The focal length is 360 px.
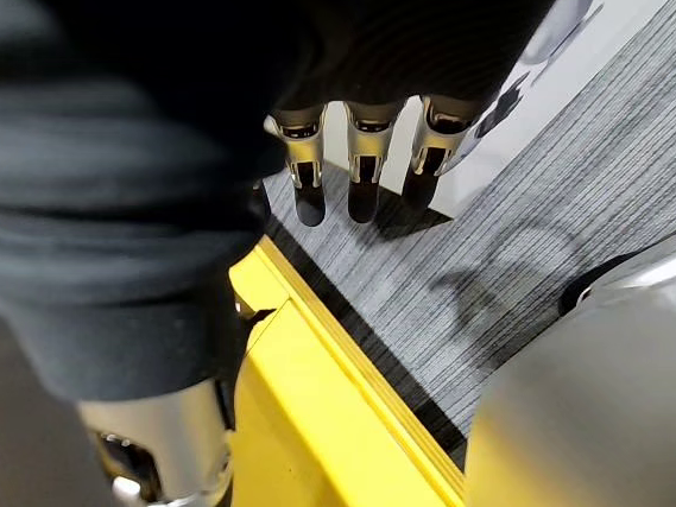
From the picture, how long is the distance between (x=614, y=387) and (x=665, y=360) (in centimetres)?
2.3

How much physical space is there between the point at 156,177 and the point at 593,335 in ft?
0.586

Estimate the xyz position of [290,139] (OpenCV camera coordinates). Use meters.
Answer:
(-0.018, -0.043, 0.137)

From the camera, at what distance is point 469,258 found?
1.882 feet

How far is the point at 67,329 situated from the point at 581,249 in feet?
1.940

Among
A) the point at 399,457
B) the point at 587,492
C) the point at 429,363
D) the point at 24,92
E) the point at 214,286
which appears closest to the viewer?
the point at 24,92

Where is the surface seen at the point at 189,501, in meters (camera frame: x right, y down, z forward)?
(-0.034, 0.056, 0.077)

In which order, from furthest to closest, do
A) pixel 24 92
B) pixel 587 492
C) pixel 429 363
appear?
pixel 429 363
pixel 587 492
pixel 24 92

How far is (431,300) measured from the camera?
1.986ft

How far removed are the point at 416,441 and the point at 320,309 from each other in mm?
223

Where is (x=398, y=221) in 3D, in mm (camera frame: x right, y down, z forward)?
(105, -56, 631)

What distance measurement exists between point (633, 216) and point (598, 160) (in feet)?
0.288

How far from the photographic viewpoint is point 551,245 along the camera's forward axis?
51.9 centimetres

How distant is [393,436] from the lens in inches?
17.28

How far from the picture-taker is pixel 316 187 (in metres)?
0.168

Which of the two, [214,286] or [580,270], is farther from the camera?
[580,270]

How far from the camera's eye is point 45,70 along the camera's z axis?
0.037m

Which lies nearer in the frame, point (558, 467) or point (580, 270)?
point (558, 467)

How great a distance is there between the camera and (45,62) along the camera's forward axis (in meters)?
0.037

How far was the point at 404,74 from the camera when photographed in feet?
0.250

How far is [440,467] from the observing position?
43.1 centimetres

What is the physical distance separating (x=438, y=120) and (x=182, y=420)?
0.381 ft

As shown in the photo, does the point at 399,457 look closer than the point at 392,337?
Yes
